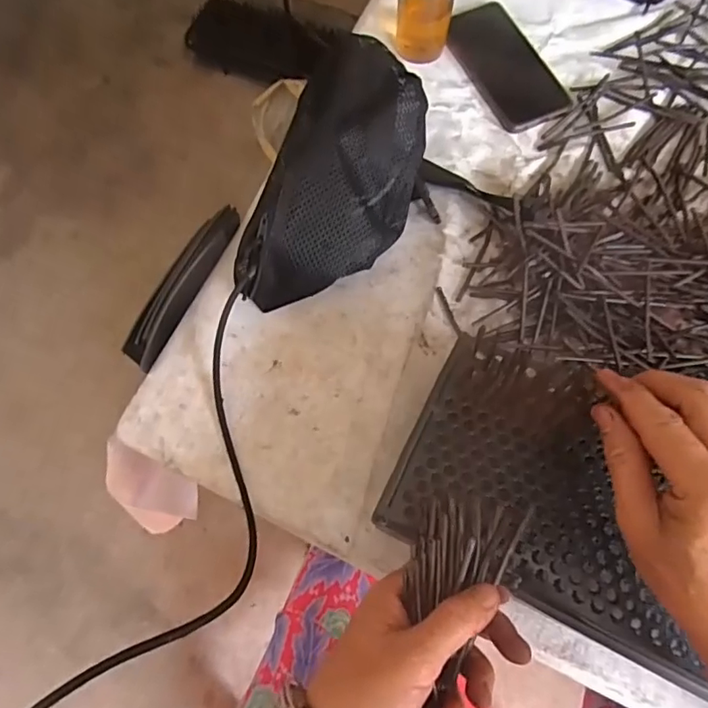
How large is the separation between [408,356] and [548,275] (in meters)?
0.14

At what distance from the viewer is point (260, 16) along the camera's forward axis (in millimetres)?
1218

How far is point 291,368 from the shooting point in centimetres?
44.9

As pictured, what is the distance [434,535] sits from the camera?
0.30m

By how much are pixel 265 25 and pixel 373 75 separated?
0.93 metres

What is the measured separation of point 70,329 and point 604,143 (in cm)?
104.0

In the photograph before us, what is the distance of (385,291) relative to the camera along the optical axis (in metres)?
0.47

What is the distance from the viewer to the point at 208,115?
131.5 cm

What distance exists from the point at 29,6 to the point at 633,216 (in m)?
1.88

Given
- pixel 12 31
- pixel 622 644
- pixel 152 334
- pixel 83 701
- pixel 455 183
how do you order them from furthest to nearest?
1. pixel 12 31
2. pixel 83 701
3. pixel 455 183
4. pixel 152 334
5. pixel 622 644

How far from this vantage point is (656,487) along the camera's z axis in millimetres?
260

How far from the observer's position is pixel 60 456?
1036 mm

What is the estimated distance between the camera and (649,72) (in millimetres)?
549

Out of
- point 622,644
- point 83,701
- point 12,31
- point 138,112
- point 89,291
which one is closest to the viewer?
point 622,644

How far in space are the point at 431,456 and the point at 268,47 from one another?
48.36 inches

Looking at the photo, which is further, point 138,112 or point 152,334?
point 138,112

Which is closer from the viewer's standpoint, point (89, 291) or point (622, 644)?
point (622, 644)

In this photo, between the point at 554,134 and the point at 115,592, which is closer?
the point at 554,134

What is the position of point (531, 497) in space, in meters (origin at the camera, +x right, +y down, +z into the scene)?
(0.111, 0.090, 0.331)

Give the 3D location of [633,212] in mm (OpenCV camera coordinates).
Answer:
(262, -133, 496)

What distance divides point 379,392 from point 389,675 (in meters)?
0.22

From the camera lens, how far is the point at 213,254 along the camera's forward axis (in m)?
0.48

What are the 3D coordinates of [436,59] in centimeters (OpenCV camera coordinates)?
(8.9, -31.9, 57.2)
